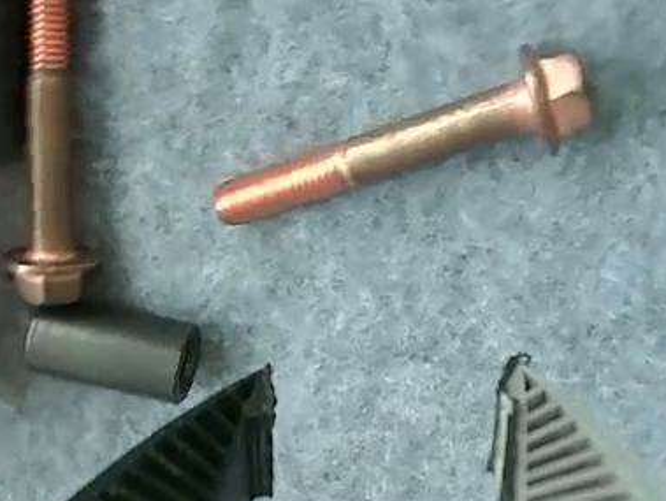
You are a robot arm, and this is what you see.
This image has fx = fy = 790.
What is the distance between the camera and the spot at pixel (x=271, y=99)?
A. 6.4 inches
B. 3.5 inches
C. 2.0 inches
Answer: A
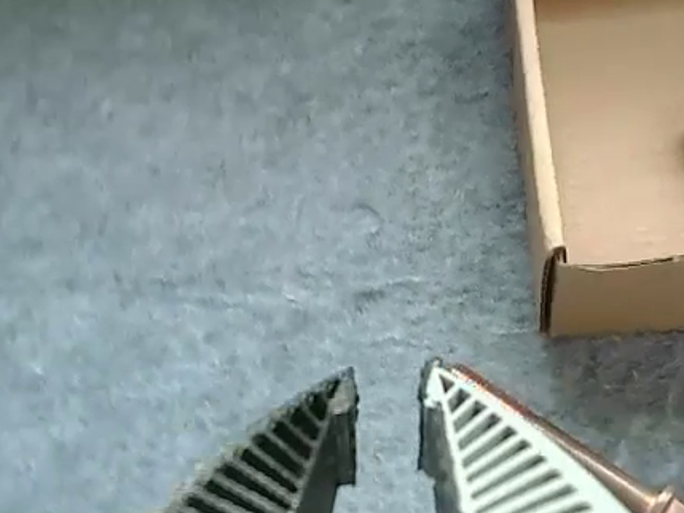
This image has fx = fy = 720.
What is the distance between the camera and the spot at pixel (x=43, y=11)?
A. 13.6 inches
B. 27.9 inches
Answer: A
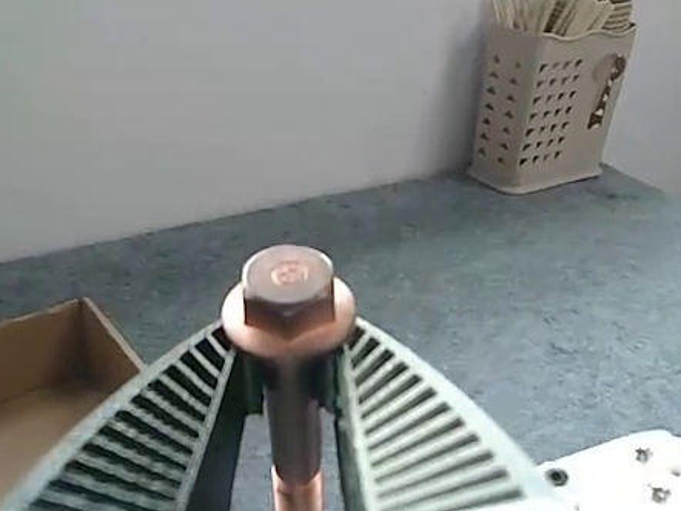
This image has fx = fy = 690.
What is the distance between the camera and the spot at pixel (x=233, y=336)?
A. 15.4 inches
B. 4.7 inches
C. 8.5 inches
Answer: B
